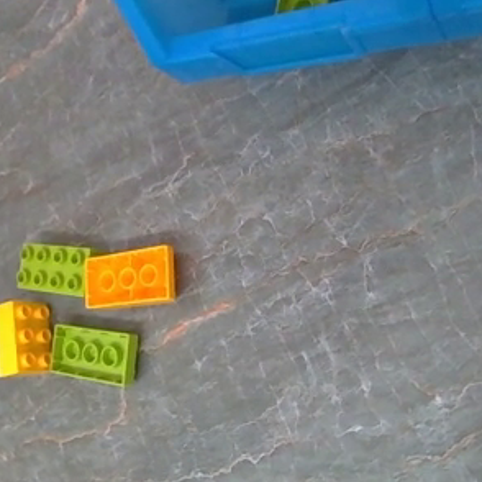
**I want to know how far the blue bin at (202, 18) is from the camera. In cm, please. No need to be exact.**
37cm

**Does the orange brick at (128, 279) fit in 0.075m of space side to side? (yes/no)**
yes

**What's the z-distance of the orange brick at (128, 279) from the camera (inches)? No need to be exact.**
15in

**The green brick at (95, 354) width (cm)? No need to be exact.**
3cm

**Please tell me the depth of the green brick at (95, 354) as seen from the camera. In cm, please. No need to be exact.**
40cm

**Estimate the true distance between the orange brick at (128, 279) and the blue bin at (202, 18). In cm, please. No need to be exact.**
16cm

